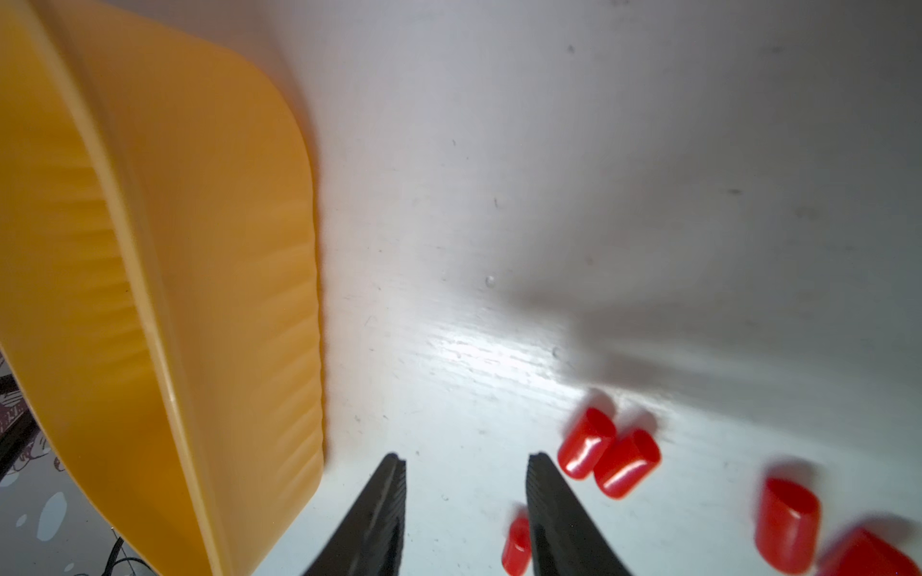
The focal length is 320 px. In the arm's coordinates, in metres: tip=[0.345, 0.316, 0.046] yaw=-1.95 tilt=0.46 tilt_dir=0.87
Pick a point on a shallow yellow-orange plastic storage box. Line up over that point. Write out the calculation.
Shallow yellow-orange plastic storage box: at (161, 330)
Spot straight below the gripper: (501, 397)
Offset right in the picture ~ -0.069 m
Offset up in the picture ~ 0.043 m
Picture right, in the arm's axes = (cos(yaw), sin(yaw)) = (cos(-1.95), sin(-1.95)) = (-0.370, -0.929)
Picture up, in the arm's axes = (-sin(yaw), cos(yaw)) = (0.929, -0.370)
Move = offset right * picture right + offset up * picture up = -0.069 * (-0.370, -0.929) + 0.043 * (0.929, -0.370) = (0.065, 0.048) m
New position = tip + move = (0.345, 0.316) + (0.065, 0.048) = (0.410, 0.364) m
Distance to move = sqrt(0.065**2 + 0.048**2) = 0.081 m
Already lined up (within 0.02 m)? 0.081 >= 0.02, so no
